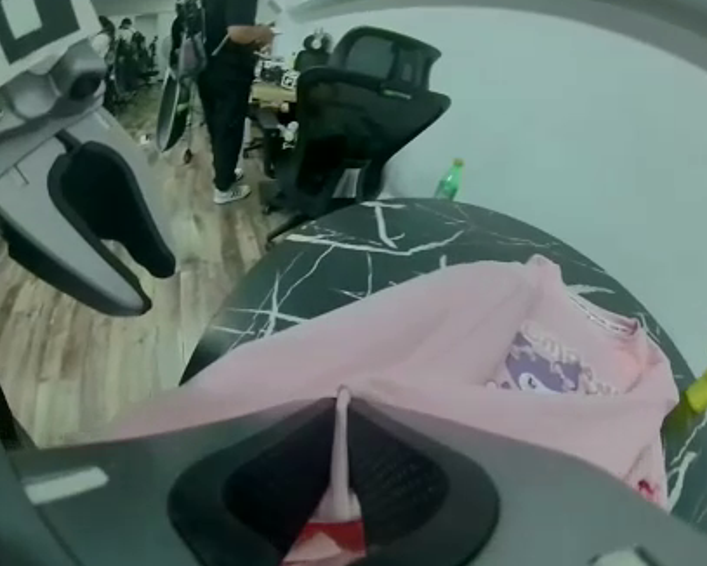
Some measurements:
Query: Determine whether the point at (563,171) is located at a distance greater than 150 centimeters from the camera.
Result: no
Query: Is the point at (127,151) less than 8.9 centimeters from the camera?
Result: no
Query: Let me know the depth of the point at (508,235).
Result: 42.8 centimeters
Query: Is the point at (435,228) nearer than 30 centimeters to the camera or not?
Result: no
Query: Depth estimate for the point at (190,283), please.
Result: 107.7 centimeters
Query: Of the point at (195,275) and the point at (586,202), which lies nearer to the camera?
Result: the point at (586,202)
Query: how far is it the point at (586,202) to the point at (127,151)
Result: 103.3 centimeters
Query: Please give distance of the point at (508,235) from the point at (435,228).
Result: 16.4 centimeters
